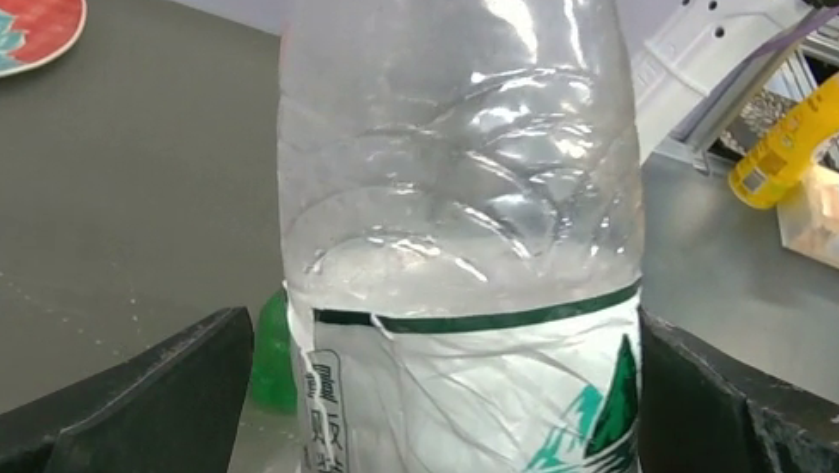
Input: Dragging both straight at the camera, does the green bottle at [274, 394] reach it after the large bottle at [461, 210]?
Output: Yes.
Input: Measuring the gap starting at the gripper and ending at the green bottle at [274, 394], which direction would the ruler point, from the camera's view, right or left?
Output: Left.
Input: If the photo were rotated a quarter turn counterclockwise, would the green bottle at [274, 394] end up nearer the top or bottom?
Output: Bottom.
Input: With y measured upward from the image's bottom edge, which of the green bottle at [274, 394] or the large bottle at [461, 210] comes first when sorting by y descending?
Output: The large bottle.
